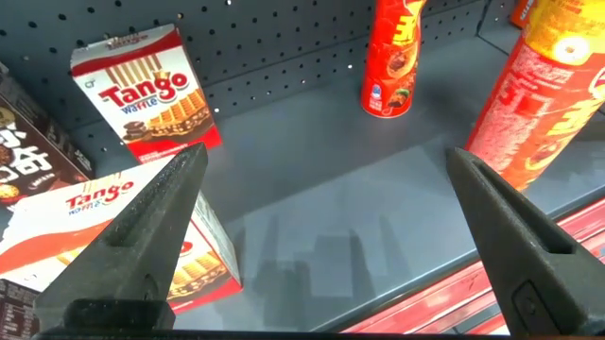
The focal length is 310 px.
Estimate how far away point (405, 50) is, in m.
0.322
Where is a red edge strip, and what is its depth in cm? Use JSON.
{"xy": [421, 314], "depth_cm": 27.8}
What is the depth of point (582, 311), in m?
0.065
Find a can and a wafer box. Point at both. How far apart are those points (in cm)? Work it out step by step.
Can: at (393, 47), depth ≈ 31.8 cm
Wafer box: at (133, 74), depth ≈ 28.5 cm
Offset in the image plane ≈ 25.2 cm
Depth offset = 31.8 - 28.5 = 3.3 cm
Distance = √(offset in the image plane² + depth offset²) = √(25.2² + 3.3²) = 25.4 cm
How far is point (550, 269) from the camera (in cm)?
7.4
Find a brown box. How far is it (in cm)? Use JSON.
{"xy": [44, 165], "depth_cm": 31.5}
